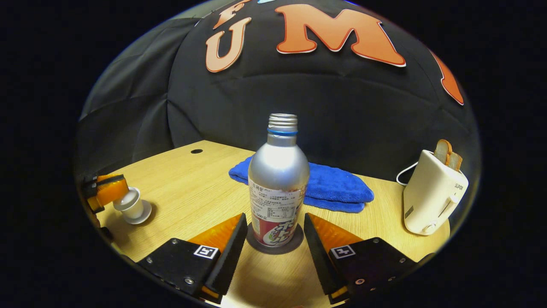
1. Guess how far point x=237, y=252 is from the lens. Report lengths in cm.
Approximately 9.1 cm.
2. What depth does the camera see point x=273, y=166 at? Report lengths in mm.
Roughly 97 mm.
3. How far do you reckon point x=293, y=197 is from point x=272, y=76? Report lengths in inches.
I'd say 13.9 in.
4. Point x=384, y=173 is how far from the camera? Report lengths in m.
Estimated at 0.287 m.
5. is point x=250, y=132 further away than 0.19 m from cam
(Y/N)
Y
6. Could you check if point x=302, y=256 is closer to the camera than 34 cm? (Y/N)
Y
